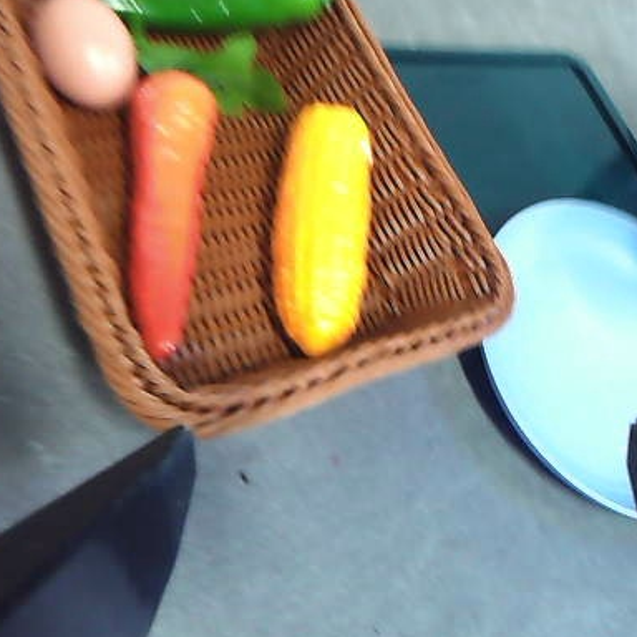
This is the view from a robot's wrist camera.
**Question:** If the carrot were knocked straight sideways toward the farther of the photo's left and right edges, which edge would it head for, right or left?
**Answer:** right

**Question:** Swiping on a touchscreen showing this image from the orange-yellow corn straight over to the carrot, would the swipe go left or right?
**Answer:** left

**Question:** Suppose the picture is reflected across a vertical line. Would the pinkish round fruit seen at <83, 43> then sit to the right or left of the orange-yellow corn?
**Answer:** right

**Question:** If each half of the frame held a separate inventory, which half's inventory, right or left, would contain the pinkish round fruit seen at <83, 43>?
**Answer:** left

